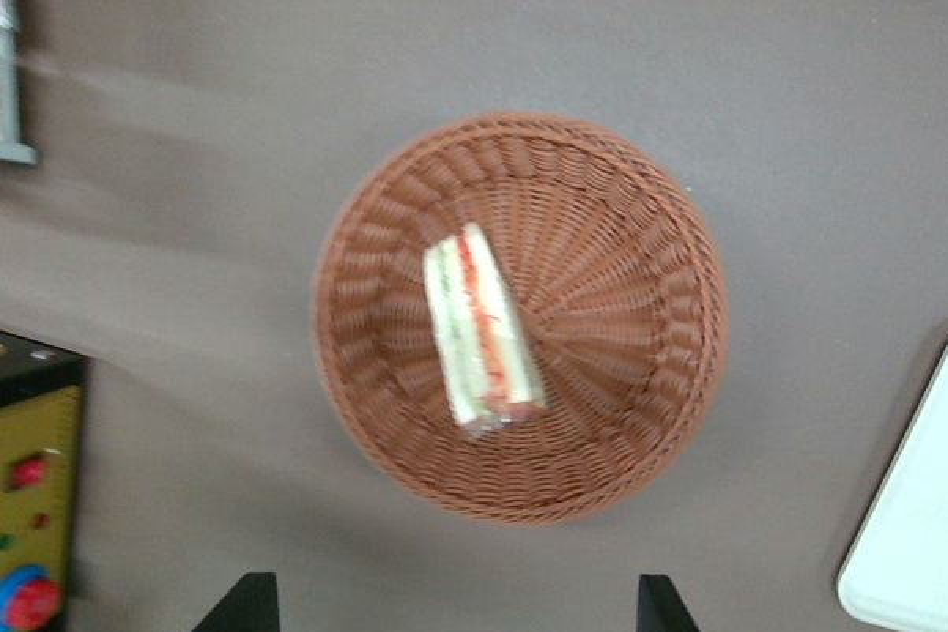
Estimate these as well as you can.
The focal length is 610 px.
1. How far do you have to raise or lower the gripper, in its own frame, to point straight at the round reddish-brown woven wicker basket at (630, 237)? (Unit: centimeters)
Go 11.3 centimeters up.
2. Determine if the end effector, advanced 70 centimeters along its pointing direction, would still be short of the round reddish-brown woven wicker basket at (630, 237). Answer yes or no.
no
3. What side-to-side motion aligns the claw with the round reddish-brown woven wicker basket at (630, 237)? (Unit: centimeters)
Probably 10.4 centimeters right.
